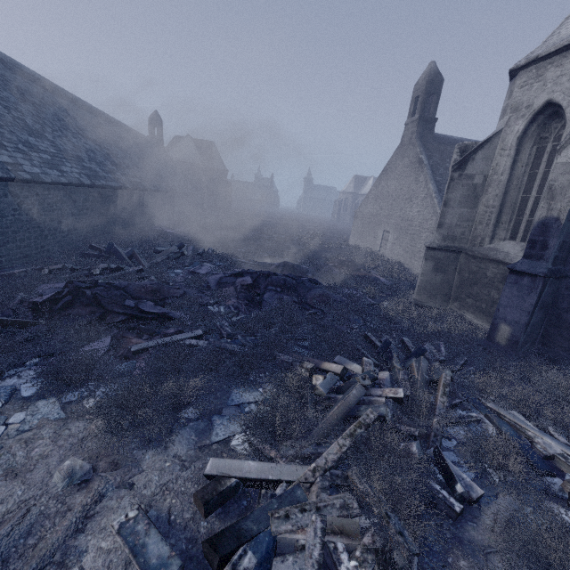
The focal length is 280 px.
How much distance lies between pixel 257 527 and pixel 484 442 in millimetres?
3453

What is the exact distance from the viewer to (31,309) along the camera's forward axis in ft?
19.5

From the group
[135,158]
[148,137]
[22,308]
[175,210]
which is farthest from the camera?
[148,137]

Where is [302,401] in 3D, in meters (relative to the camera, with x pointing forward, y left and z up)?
(4.23, -0.26, -1.72)

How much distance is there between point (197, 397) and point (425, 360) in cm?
422

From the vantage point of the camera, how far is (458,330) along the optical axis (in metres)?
7.23

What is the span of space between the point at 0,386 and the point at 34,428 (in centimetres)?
123

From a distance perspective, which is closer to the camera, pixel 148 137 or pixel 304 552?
pixel 304 552

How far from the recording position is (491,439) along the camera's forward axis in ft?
13.5

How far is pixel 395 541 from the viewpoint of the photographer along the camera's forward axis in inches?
106

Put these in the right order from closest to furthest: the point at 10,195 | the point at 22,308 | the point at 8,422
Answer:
the point at 8,422, the point at 22,308, the point at 10,195

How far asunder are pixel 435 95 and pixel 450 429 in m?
22.0

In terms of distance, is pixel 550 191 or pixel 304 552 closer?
pixel 304 552

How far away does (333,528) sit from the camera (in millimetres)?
2744

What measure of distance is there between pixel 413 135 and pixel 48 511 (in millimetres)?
23412

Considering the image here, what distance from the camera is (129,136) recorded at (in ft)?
94.8

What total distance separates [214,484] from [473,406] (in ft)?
14.6

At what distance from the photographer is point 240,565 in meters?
2.37

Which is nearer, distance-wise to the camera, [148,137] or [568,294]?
[568,294]

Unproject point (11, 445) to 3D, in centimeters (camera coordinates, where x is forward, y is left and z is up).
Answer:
(330, 317, -186)

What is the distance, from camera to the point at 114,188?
15719mm

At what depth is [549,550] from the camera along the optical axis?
2.70m

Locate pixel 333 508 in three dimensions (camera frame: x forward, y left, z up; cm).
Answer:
(290, -49, -227)
